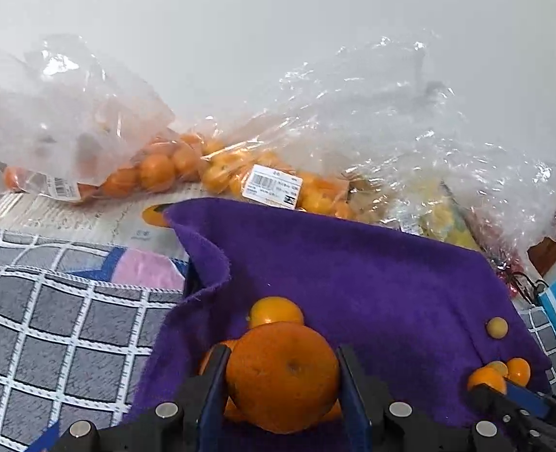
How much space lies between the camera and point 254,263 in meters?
0.237

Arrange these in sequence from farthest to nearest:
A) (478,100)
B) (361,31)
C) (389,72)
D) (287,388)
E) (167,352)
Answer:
(478,100) → (361,31) → (389,72) → (167,352) → (287,388)

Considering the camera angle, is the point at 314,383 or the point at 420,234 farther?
the point at 420,234

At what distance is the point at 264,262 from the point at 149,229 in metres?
0.107

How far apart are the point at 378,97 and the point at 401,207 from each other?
128mm

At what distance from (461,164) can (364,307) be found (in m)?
0.228

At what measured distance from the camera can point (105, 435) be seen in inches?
2.29

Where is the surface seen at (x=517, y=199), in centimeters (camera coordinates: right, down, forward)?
(30.0, -5.0, 28.8)

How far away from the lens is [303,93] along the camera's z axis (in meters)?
0.287

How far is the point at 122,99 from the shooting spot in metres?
0.176

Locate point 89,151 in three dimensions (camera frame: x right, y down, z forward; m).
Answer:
(-0.123, -0.055, 0.165)

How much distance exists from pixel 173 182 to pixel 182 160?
0.092ft

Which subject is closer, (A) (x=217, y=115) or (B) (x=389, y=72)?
(B) (x=389, y=72)

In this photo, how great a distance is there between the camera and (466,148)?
303mm

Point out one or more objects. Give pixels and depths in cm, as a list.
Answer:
- mandarin (276, 312): 17.3 cm
- purple towel (384, 271): 27.6 cm
- large orange (281, 375): 8.8 cm

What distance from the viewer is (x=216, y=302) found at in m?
0.173

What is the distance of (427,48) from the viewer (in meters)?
0.300

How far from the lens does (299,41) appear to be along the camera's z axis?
0.299m
